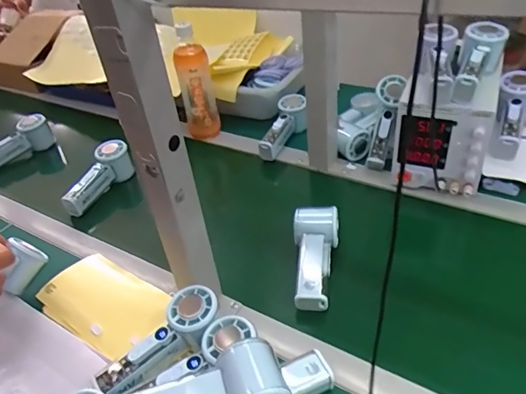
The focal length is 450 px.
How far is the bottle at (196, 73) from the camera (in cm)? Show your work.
Edges: (183, 22), (206, 139)
True size ≈ 22.2 cm
Apparent size = √((206 − 183)² + (139 − 22)²) = 119 px
Distance = focal length × true size / apparent size = 450 × 22.2 / 119 = 83.9 cm
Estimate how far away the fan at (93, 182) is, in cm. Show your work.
Edges: (61, 202), (128, 151)
True size ≈ 14.4 cm
Apparent size = √((128 − 61)² + (202 − 151)²) = 84 px
Distance = focal length × true size / apparent size = 450 × 14.4 / 84 = 77.1 cm
